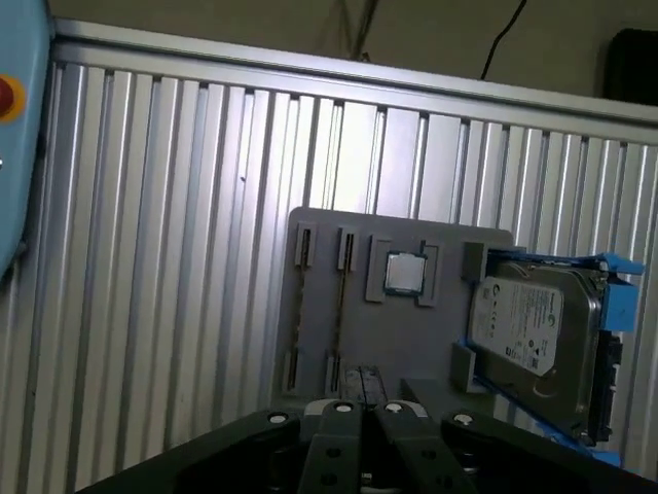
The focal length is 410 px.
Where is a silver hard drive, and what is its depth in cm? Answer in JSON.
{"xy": [529, 323], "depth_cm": 27.9}
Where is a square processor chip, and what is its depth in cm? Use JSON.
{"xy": [403, 273], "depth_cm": 35.1}
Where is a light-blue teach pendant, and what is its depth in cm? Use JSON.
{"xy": [15, 134], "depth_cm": 30.6}
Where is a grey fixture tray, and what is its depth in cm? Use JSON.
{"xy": [387, 341], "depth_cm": 36.3}
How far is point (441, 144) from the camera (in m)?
0.370
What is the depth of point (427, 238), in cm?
36.1
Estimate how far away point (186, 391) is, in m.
0.360
